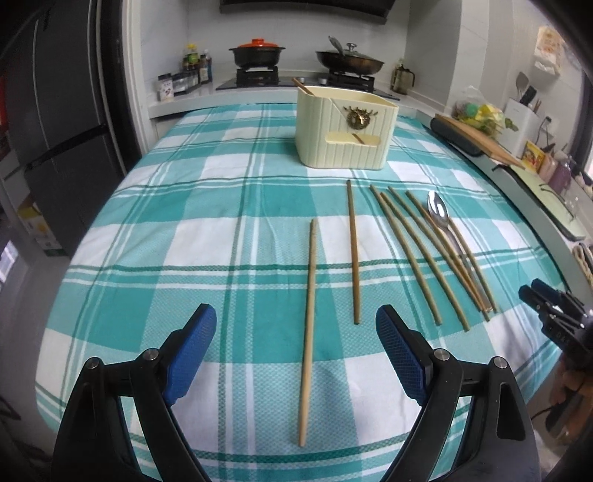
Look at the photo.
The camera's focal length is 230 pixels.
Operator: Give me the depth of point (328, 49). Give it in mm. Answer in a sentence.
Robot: The distance from the camera to point (328, 49) is 898 millimetres.
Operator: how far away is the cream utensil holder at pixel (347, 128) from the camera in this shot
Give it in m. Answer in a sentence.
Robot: The cream utensil holder at pixel (347, 128) has a depth from the camera of 0.311 metres.
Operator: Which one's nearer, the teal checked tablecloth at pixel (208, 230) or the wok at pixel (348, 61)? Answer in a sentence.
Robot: Out of the teal checked tablecloth at pixel (208, 230) and the wok at pixel (348, 61), closest to the camera is the teal checked tablecloth.
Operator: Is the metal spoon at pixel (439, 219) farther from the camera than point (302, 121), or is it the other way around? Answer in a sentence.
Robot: Ranking the metal spoon at pixel (439, 219) and point (302, 121) by depth, the farther comes out as point (302, 121).
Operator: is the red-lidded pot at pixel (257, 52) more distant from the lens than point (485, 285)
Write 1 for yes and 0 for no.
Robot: 1
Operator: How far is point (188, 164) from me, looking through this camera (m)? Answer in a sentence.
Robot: In this image, the depth of point (188, 164) is roughly 0.362 metres.
